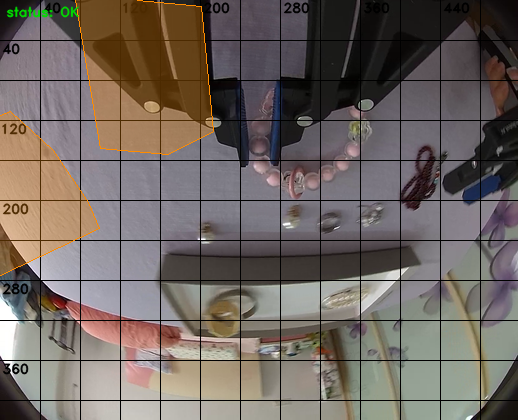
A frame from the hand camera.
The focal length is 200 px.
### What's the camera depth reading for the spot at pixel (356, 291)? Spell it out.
twenty-eight centimetres

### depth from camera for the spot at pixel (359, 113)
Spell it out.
eleven centimetres

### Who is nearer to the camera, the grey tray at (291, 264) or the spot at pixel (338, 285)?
the grey tray at (291, 264)

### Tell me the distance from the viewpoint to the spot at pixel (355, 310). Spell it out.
thirty-four centimetres

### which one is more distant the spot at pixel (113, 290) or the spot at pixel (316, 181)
the spot at pixel (113, 290)

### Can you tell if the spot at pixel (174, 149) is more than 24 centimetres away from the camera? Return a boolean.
false

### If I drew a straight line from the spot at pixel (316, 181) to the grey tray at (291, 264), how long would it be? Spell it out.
nine centimetres

